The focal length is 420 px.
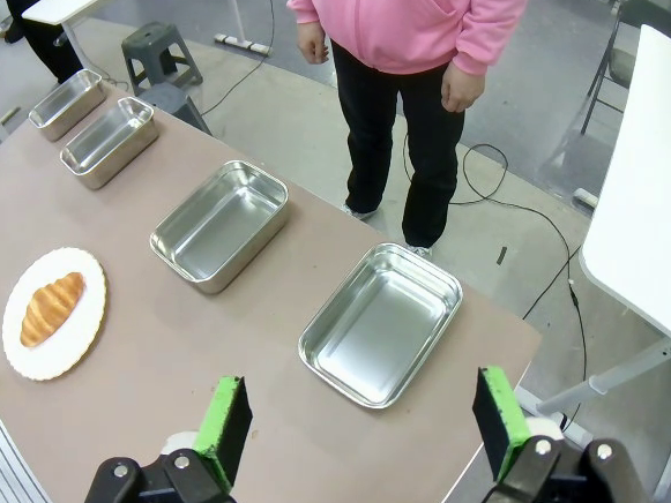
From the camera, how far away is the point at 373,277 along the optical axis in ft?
1.767

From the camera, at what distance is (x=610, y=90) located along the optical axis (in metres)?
2.138

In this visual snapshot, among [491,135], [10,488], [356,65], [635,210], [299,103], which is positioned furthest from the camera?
[299,103]

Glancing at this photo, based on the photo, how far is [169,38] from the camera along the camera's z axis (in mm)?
1933

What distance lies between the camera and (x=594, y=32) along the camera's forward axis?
2566 mm

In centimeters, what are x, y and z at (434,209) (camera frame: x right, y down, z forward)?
(32.8, -14.1, 134.5)

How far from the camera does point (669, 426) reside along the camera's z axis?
3.686 feet

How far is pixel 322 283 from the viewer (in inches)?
21.51

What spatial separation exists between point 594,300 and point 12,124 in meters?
3.581

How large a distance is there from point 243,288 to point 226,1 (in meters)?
3.218

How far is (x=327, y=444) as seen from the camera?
44.1 cm

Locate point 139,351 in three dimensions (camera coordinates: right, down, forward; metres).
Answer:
(-0.267, 0.133, 0.510)

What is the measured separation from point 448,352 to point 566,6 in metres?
3.731

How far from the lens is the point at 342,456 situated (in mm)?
433

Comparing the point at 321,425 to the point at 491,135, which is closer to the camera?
the point at 321,425

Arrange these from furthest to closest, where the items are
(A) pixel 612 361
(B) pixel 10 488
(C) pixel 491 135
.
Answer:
(C) pixel 491 135, (A) pixel 612 361, (B) pixel 10 488

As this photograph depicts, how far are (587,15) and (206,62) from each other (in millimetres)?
3132

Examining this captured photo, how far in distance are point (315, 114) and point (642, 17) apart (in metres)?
1.886

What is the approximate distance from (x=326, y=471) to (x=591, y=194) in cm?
184.9

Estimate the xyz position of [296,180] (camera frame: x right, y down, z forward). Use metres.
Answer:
(-0.177, -0.321, 1.857)

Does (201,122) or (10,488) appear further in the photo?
(201,122)

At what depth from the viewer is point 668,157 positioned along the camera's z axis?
662 millimetres

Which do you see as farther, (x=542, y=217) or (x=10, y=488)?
(x=542, y=217)
